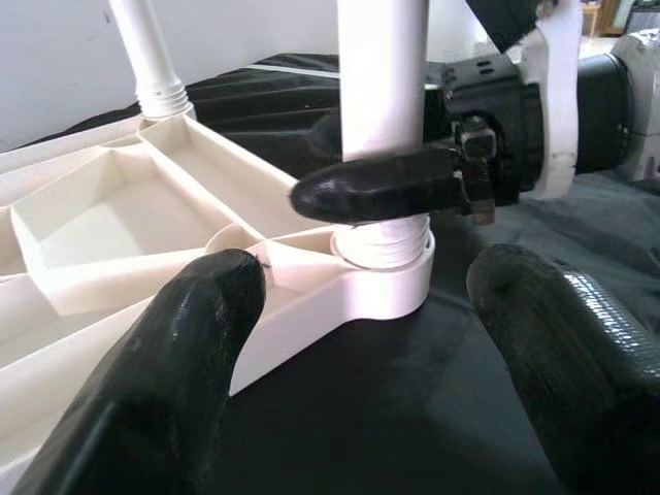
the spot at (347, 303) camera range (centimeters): 22.0
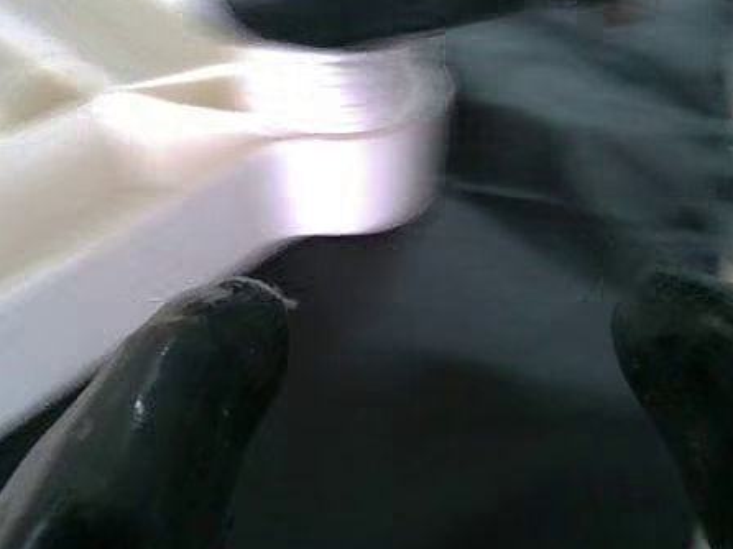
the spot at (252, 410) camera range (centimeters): 8.5
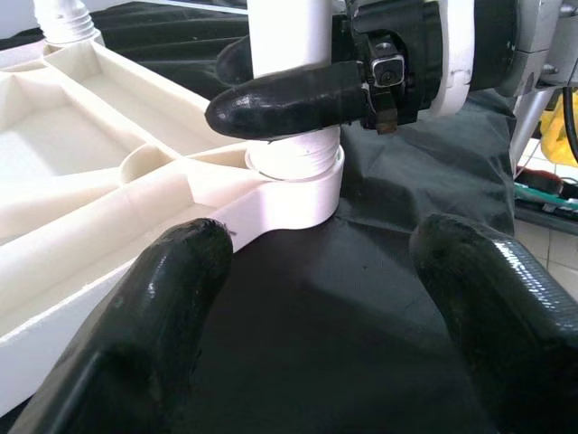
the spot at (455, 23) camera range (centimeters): 13.1
